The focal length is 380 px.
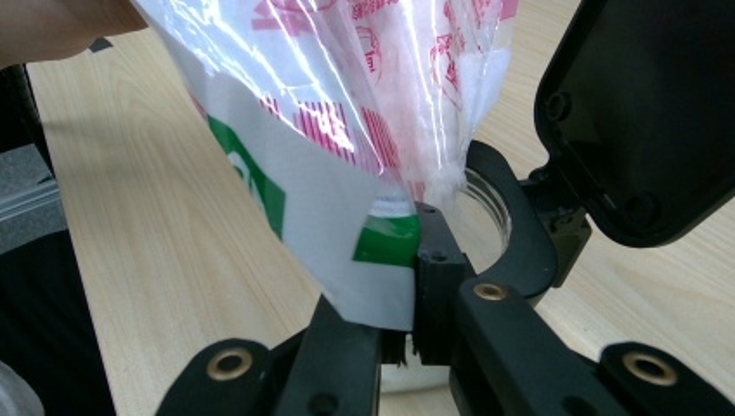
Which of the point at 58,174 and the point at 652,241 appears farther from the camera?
the point at 58,174

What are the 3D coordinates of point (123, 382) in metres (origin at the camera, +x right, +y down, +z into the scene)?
(-0.112, 0.081, 0.173)

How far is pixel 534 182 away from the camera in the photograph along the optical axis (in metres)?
0.138

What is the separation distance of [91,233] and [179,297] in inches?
3.31

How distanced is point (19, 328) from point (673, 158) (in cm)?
37.4

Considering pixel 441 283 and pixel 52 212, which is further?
pixel 52 212

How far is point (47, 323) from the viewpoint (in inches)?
10.53

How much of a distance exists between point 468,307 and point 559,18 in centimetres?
46.5

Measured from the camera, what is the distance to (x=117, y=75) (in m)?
0.359

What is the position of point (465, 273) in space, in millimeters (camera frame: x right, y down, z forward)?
(20, 13, 78)

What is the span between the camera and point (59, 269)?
299mm

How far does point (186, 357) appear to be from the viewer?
7.07 inches

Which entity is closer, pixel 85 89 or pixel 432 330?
pixel 432 330

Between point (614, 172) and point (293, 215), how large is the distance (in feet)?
0.320

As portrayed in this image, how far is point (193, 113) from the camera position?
0.314 m

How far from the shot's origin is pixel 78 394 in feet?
0.814

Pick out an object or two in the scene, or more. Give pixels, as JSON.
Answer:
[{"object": "glass jar", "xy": [481, 212]}]

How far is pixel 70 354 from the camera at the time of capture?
25.9cm
